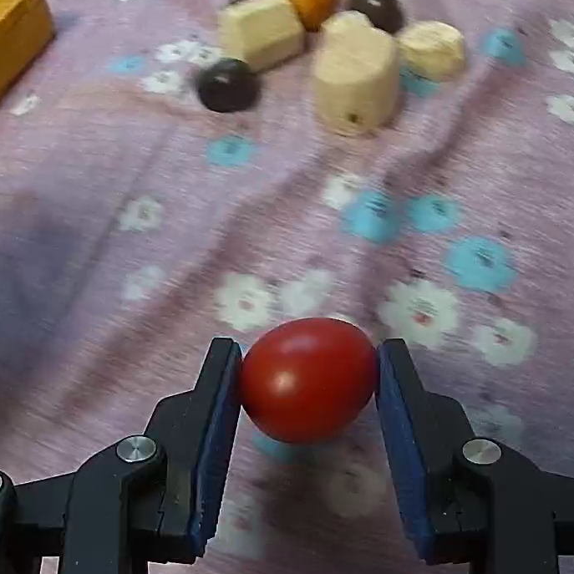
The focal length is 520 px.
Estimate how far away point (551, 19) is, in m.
0.228
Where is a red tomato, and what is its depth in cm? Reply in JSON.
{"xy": [307, 377], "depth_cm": 10.2}
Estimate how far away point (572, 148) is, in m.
0.179
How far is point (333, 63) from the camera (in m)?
0.190
